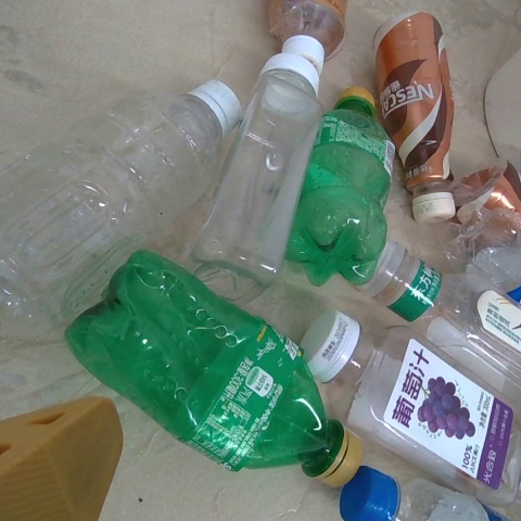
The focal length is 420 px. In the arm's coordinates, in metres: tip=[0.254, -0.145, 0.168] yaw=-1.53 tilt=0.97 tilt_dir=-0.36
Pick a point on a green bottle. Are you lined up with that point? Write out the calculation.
Green bottle: at (206, 369)
Where the gripper would land if lowered straight down: (195, 425)
Gap right in the image ≈ 0.002 m
Gap up in the image ≈ 0.025 m
Image right, in the arm's axes = (cos(yaw), sin(yaw)) = (cos(-1.53), sin(-1.53)) = (0.041, -0.999)
Image up, in the arm's axes = (-sin(yaw), cos(yaw)) = (0.999, 0.041)
Move = gap right · image right + gap up · image up = 0.002 · (0.041, -0.999) + 0.025 · (0.999, 0.041) = (0.025, -0.001) m
Target = tip + move = (0.254, -0.145) + (0.025, -0.001) = (0.279, -0.146) m
Distance to move = √(0.025² + (-0.001)²) = 0.025 m
Lined up (within 0.02 m)? 0.025 ≥ 0.02, so no
